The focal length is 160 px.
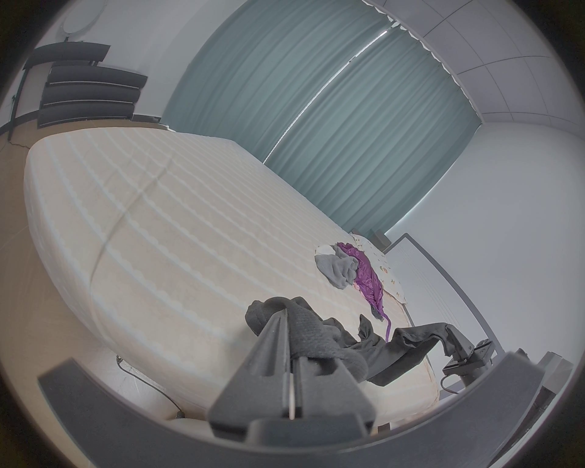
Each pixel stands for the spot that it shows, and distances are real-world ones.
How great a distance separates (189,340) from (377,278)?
862 millimetres

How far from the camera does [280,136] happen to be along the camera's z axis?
1.518 meters

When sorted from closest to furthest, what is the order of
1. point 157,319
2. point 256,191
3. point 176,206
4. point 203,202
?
1. point 157,319
2. point 176,206
3. point 203,202
4. point 256,191

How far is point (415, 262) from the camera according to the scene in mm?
1196

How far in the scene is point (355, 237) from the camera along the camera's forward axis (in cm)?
154.1

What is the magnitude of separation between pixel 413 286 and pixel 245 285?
4.502 ft

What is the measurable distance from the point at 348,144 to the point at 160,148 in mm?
1627

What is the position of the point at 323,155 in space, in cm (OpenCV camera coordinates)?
(33.8, -84.2, 156.4)

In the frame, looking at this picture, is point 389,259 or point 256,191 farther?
point 389,259

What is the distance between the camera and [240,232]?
466 mm

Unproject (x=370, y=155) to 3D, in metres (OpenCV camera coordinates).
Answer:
(0.846, -0.848, 1.500)

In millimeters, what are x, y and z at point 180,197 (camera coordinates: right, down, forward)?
(-315, -102, 385)

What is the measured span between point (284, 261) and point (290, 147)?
1.463 meters

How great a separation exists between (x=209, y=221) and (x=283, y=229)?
330 millimetres

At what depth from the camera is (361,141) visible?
1447 mm

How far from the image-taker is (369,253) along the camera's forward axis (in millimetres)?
1256

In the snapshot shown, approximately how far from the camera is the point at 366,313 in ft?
2.041

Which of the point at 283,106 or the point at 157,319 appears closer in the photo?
the point at 157,319

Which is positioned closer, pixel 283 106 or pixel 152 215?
pixel 152 215

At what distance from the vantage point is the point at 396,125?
1.298 metres

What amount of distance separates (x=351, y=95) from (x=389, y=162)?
0.825 m

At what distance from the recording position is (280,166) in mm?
1667

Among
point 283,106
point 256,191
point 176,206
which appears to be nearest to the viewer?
point 176,206
